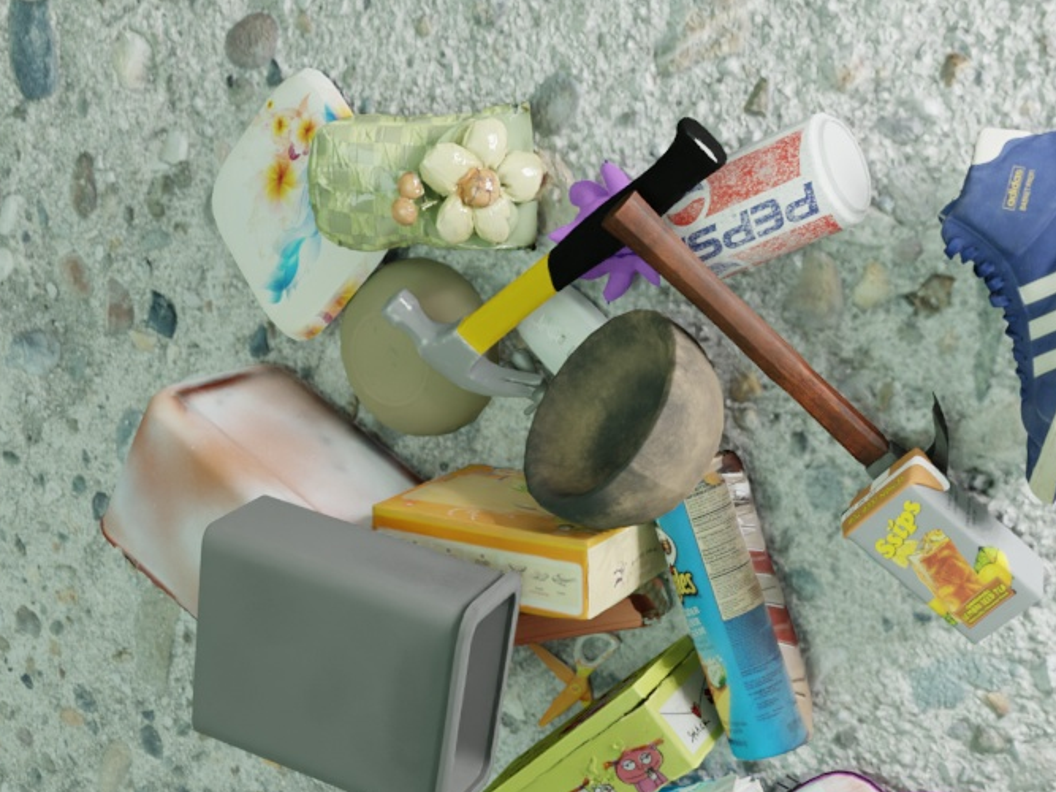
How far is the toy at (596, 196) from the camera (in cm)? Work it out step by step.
Edge pixels: (576, 182), (620, 298)
Real size parallel to the image plane ≈ 9.2 cm
Size in pixels = √((620 − 576)² + (298 − 182)²) = 124 px
Focal length ≈ 1450 px
Depth = focal length × real size ÷ size in pixels = 1450 × 9.2 ÷ 124 = 107.6 cm
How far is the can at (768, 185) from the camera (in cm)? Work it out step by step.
Edge pixels: (679, 238), (862, 149)
Real size parallel to the image plane ≈ 13.9 cm
Size in pixels = √((862 − 679)² + (238 − 149)²) = 203 px
Depth = focal length × real size ÷ size in pixels = 1450 × 13.9 ÷ 203 = 99.3 cm
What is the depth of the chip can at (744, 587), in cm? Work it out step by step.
Edge pixels: (697, 485), (783, 753)
Real size parallel to the image plane ≈ 21.4 cm
Size in pixels = √((783 − 697)² + (753 − 485)²) = 281 px
Depth = focal length × real size ÷ size in pixels = 1450 × 21.4 ÷ 281 = 110.4 cm
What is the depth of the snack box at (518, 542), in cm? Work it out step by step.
Edge pixels: (403, 492), (638, 589)
Real size parallel to the image plane ≈ 20.0 cm
Size in pixels = √((638 − 403)² + (589 − 492)²) = 254 px
Depth = focal length × real size ÷ size in pixels = 1450 × 20.0 ÷ 254 = 114.2 cm
